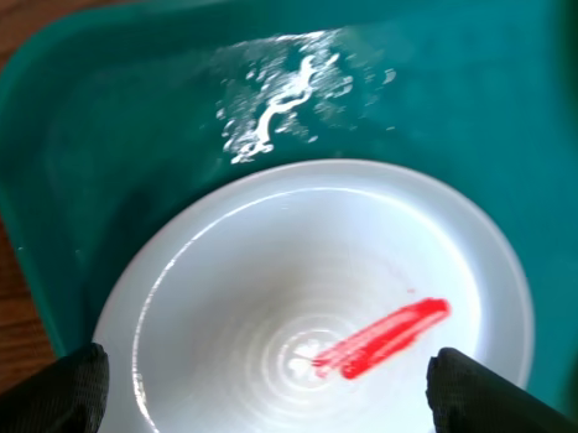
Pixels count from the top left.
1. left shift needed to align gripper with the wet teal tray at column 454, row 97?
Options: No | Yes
No
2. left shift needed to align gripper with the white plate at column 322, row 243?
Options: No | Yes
No
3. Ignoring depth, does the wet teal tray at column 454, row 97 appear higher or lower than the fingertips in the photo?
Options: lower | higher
higher
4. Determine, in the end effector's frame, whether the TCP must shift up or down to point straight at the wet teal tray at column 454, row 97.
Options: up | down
up
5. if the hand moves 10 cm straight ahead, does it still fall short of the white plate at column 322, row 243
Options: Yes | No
No
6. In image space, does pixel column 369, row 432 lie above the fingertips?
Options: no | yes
no
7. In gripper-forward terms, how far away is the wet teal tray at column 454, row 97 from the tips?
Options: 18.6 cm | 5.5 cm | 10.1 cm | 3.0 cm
10.1 cm
